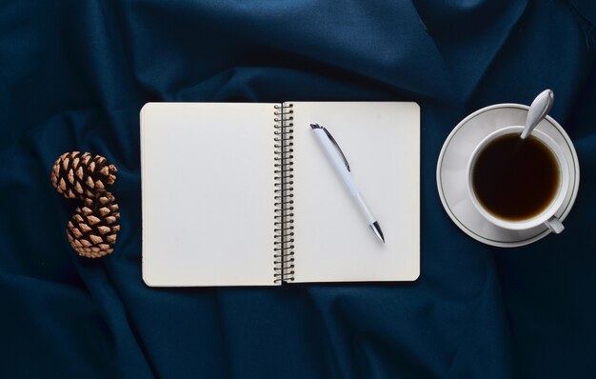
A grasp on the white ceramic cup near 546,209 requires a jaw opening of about 0.097 metres.
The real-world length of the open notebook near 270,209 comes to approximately 0.286 metres.
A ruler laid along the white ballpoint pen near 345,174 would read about 0.139 metres.
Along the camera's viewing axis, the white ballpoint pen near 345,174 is 1.005 metres out.
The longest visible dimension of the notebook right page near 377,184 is 0.185 metres.
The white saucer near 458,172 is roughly 0.142 metres across.
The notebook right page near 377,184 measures 0.130 metres across.
